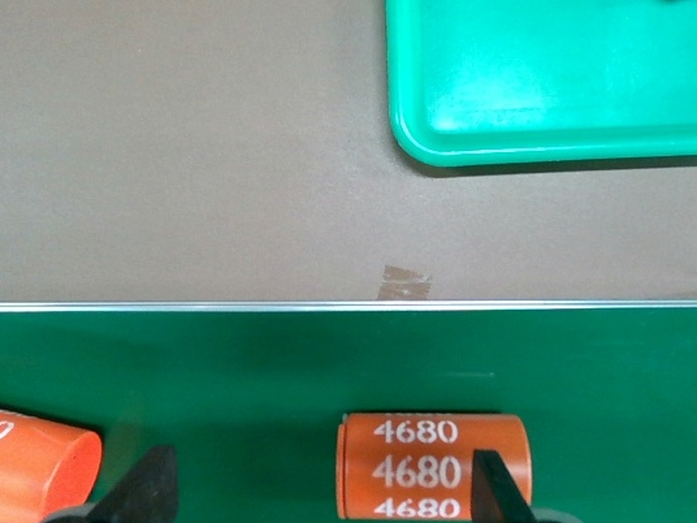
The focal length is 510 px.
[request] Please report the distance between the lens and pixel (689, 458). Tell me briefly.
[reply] The depth of pixel (689, 458) is 9.0 inches.
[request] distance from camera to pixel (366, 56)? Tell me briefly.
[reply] From the lens, pixel (366, 56) is about 11.8 inches away.
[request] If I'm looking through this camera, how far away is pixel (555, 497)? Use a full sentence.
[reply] The distance between the camera and pixel (555, 497) comes out to 9.2 inches.
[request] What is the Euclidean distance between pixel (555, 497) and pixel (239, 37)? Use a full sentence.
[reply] Measured in 3D, the distance from pixel (555, 497) to pixel (239, 37) is 12.0 inches.
